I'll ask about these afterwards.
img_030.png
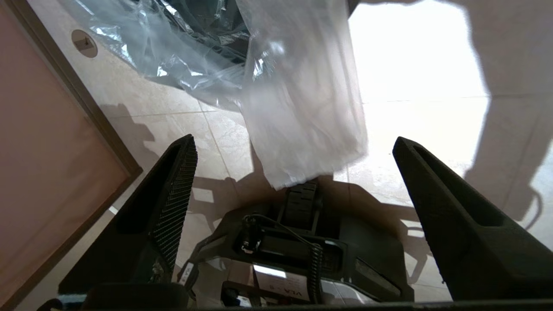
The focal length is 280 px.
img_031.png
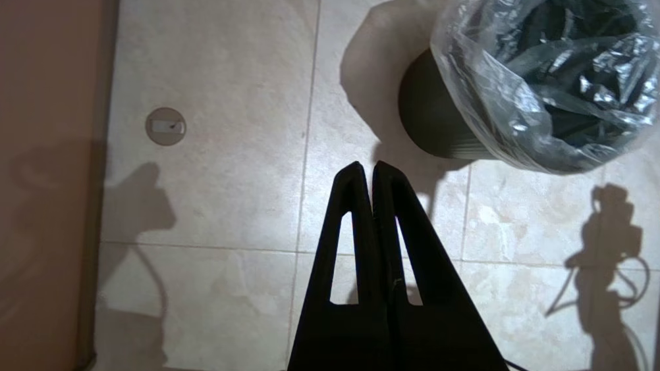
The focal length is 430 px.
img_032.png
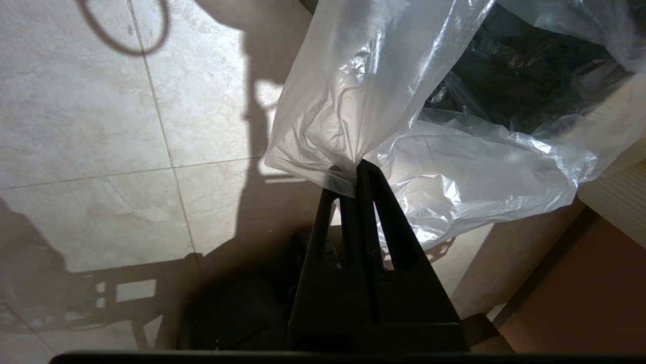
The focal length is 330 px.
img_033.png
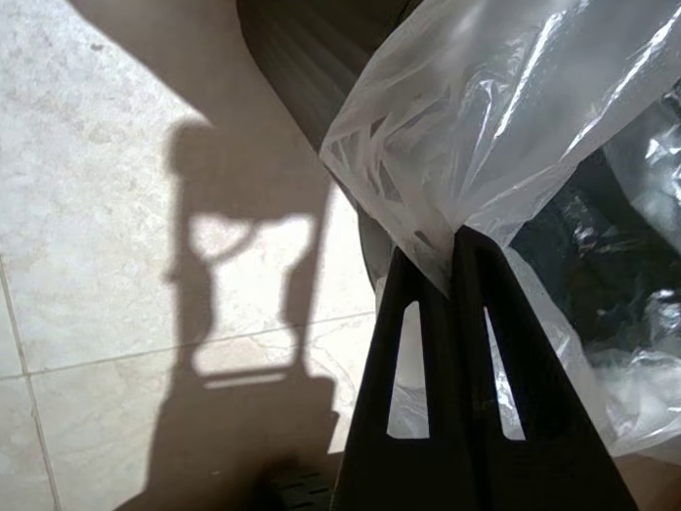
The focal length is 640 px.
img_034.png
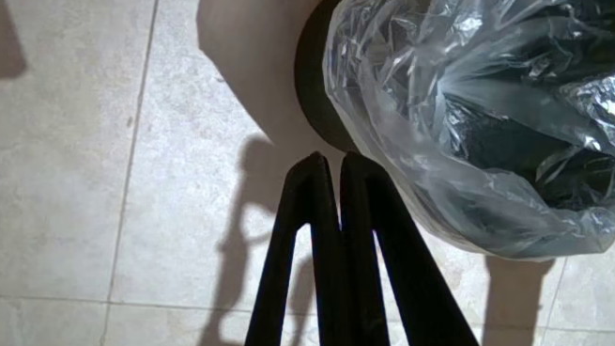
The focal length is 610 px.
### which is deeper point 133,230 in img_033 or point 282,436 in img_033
Point 282,436 in img_033

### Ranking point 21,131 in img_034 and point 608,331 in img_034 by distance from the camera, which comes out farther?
Point 608,331 in img_034

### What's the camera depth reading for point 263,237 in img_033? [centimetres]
52.8 cm

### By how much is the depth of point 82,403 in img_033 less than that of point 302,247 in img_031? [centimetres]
16.7 cm

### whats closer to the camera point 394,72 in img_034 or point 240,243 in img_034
Point 394,72 in img_034

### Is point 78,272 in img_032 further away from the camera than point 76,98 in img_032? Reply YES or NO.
YES

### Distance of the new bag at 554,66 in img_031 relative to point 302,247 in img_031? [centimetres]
45.0 cm

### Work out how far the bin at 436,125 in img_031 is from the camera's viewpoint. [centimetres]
65.5 cm

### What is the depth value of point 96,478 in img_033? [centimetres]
59.5 cm

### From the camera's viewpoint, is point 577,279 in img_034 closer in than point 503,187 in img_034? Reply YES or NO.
NO

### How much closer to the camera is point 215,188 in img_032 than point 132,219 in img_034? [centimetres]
8.4 cm

